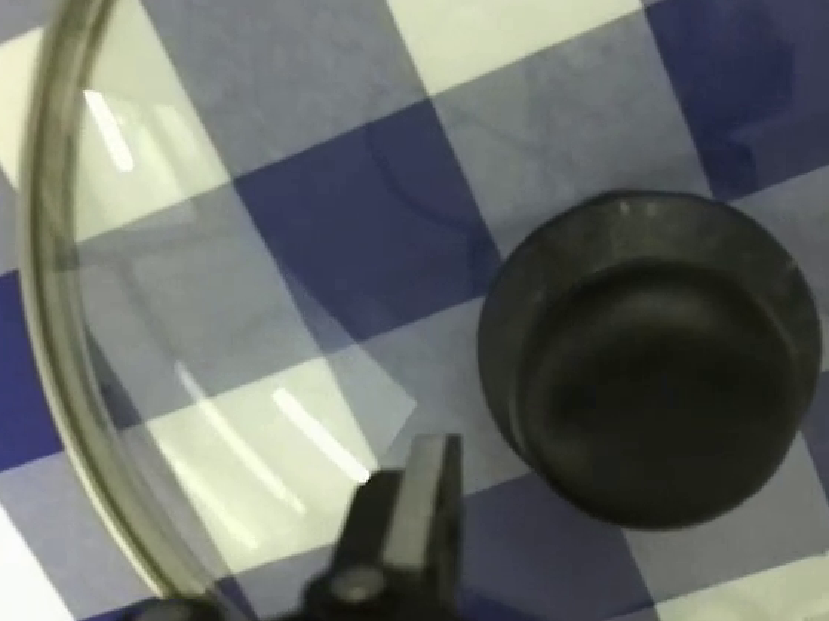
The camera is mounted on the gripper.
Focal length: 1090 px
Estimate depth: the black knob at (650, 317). It's about 6.3in away.
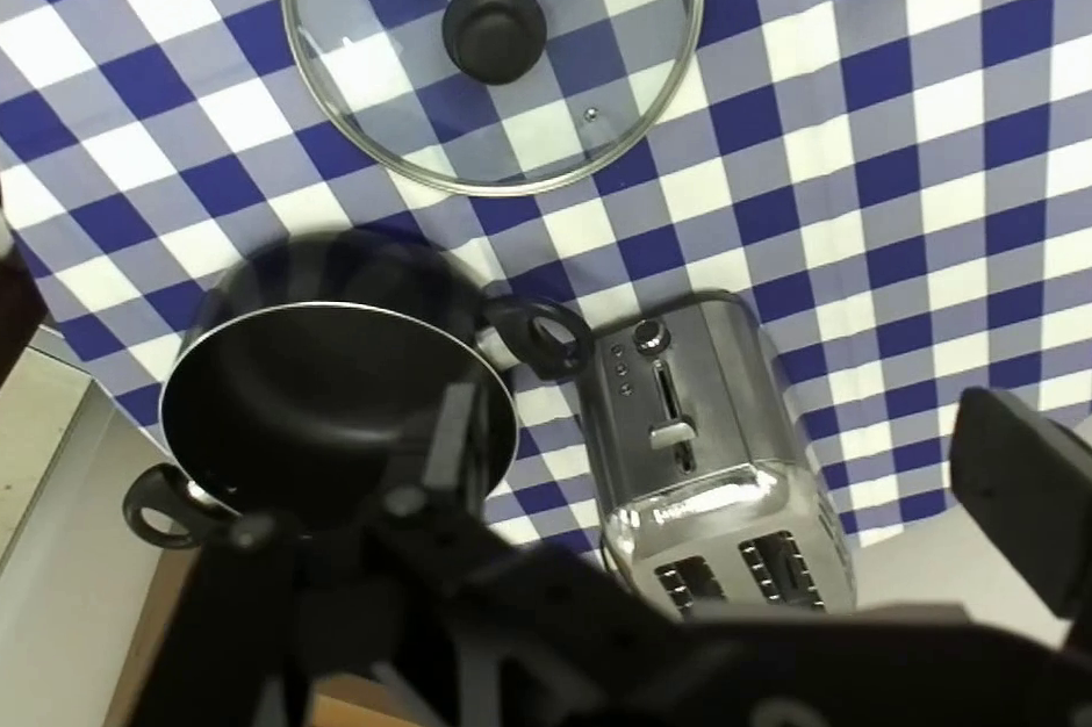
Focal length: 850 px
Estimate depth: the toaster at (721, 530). It's about 21.0in away.
